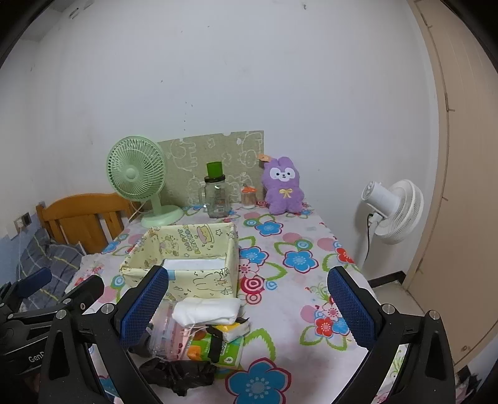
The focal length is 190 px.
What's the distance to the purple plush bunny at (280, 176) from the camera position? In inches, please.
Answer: 25.8 inches
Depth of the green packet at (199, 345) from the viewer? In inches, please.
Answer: 8.6 inches
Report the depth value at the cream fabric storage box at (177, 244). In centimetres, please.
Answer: 41.3 centimetres
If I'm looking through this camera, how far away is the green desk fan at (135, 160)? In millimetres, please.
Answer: 487 millimetres
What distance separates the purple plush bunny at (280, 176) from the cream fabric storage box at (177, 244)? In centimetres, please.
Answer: 41.9 centimetres
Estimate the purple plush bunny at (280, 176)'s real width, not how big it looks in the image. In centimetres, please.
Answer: 11.8 centimetres
